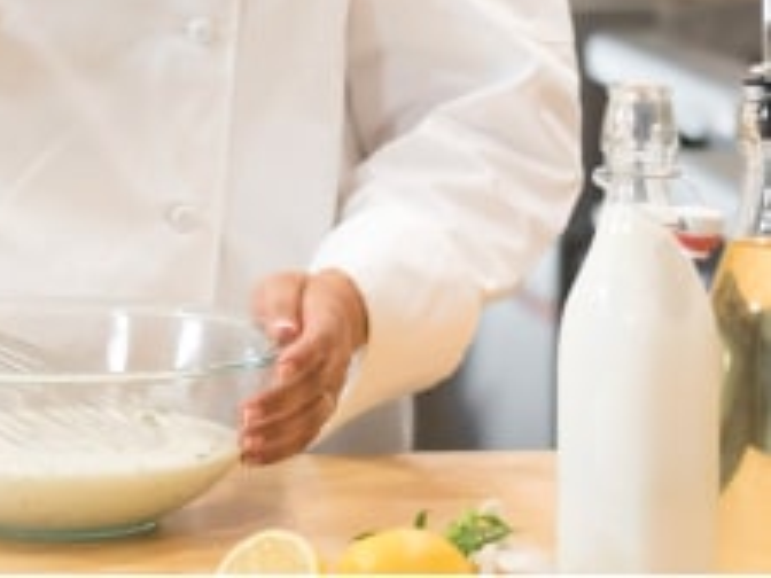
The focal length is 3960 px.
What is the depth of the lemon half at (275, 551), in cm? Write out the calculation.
Edge pixels: (215, 568), (321, 568)
True span ≈ 5.5 cm
Apparent span = 321 - 215 = 106 px
Distance from the camera = focal length * true span / apparent span = 3960 * 5.5 / 106 = 205.5 cm
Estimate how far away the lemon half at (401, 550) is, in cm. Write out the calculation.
Edge pixels: (327, 567), (474, 567)
True span ≈ 7.4 cm
Apparent span = 474 - 327 = 147 px
Distance from the camera = focal length * true span / apparent span = 3960 * 7.4 / 147 = 199.3 cm
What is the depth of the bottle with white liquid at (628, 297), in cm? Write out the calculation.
Edge pixels: (643, 81), (634, 573)
True span ≈ 24.9 cm
Apparent span = sqrt((643 - 634)^2 + (573 - 81)^2) = 492 px
Distance from the camera = focal length * true span / apparent span = 3960 * 24.9 / 492 = 200.4 cm
